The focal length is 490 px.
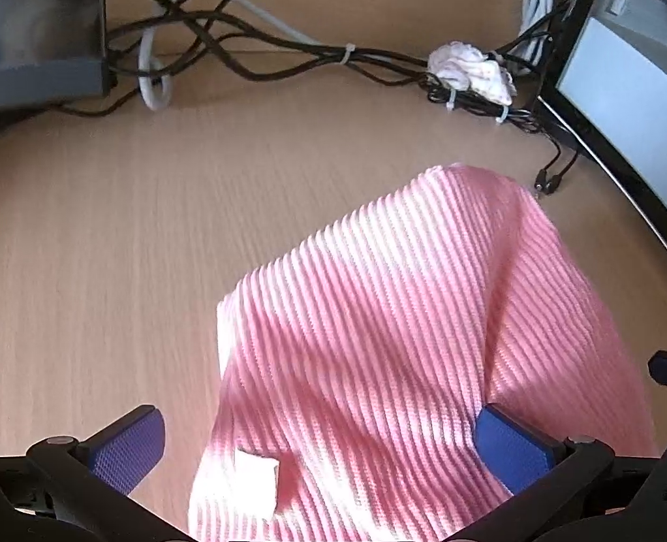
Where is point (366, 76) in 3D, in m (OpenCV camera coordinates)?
(0.029, -0.166, 0.394)

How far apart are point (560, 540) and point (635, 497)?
0.020m

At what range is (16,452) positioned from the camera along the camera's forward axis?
0.156m

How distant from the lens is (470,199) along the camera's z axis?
148 mm

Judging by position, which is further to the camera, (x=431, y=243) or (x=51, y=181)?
(x=51, y=181)

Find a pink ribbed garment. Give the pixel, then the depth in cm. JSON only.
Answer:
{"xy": [403, 332], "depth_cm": 13.3}

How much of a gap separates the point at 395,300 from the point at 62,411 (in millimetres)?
142

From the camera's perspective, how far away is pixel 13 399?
169 mm

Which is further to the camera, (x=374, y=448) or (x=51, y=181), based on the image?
(x=51, y=181)

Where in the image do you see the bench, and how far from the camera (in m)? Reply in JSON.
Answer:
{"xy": [57, 267], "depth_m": 0.216}

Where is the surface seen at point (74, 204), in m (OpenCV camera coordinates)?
(-0.144, -0.039, 0.245)

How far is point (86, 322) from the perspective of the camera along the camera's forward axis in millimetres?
201

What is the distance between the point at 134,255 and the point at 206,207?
0.165ft

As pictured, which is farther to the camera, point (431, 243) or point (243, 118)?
point (243, 118)

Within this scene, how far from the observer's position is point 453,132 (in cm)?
36.4

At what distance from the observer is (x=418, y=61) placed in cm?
40.8

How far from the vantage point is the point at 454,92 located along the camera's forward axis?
379 millimetres

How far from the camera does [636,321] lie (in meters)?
0.274

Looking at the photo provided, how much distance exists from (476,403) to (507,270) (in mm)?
47
